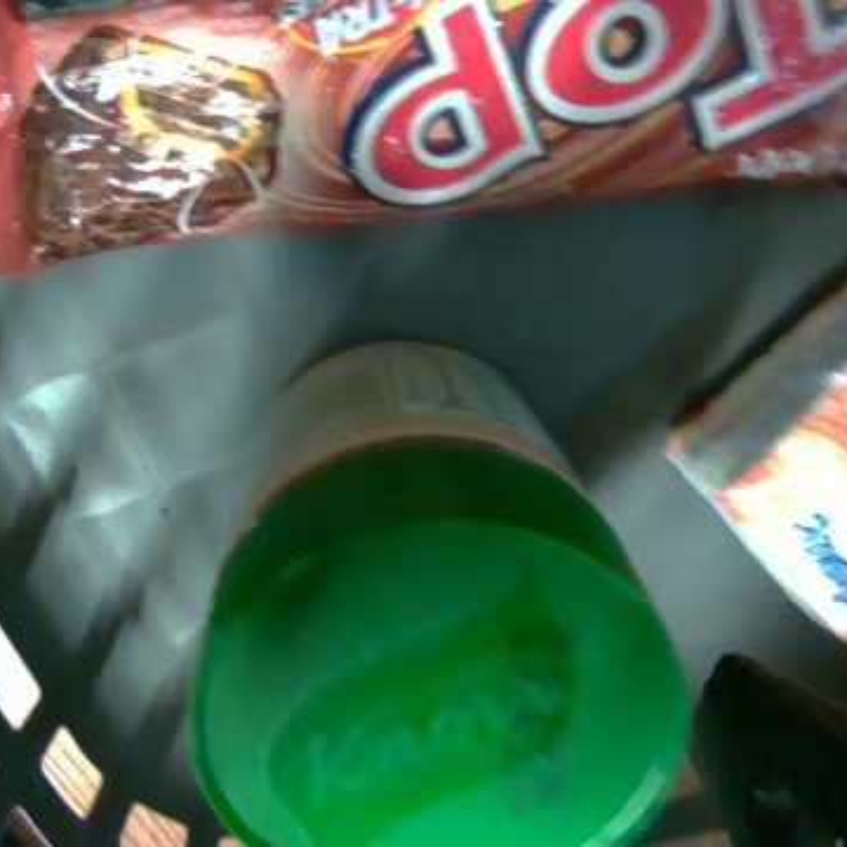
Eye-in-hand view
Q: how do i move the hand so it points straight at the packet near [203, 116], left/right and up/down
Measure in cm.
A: 2.2 cm to the left and 6.2 cm up.
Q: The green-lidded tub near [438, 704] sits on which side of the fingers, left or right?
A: Right.
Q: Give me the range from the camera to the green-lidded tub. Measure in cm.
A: 9.9 cm.
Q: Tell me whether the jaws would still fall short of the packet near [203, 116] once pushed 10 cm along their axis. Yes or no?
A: No.
